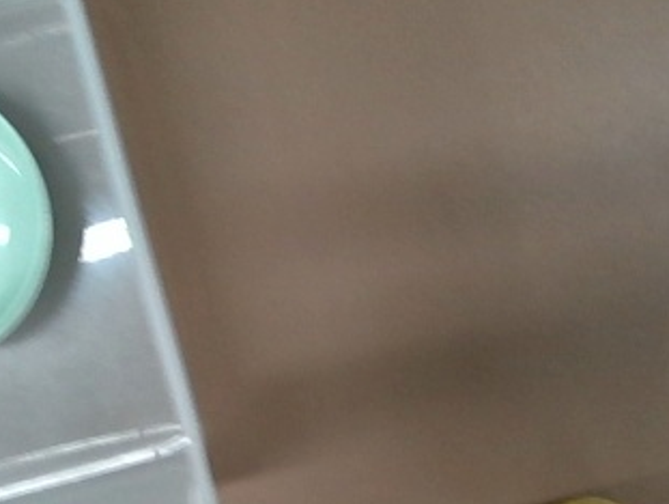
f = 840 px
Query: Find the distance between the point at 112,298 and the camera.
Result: 0.382 meters
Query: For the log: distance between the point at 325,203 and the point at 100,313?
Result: 0.116 meters
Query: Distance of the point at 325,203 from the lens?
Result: 0.389 meters
